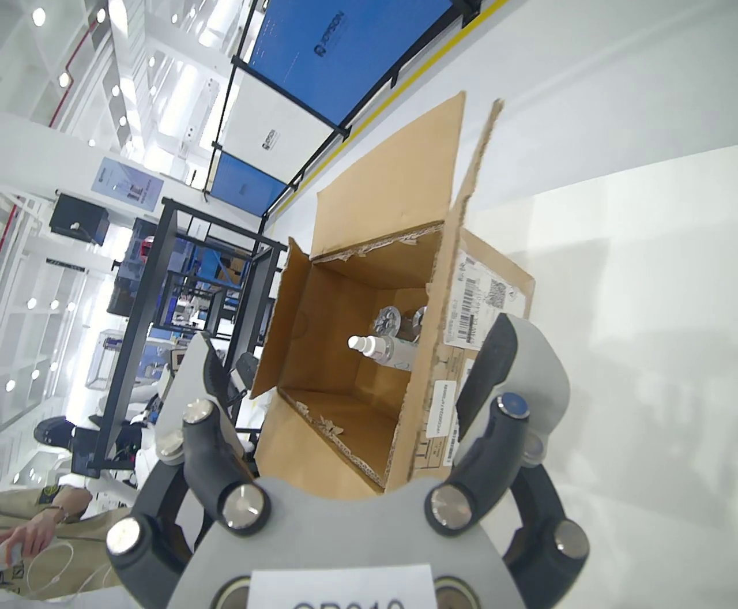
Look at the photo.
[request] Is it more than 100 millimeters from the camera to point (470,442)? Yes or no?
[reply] no
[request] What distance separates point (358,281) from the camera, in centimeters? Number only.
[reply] 52.7
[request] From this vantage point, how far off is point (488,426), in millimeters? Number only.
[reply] 72
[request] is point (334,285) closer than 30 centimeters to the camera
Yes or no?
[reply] no
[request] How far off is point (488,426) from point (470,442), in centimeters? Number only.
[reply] 0.7
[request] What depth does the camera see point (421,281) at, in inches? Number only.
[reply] 16.9
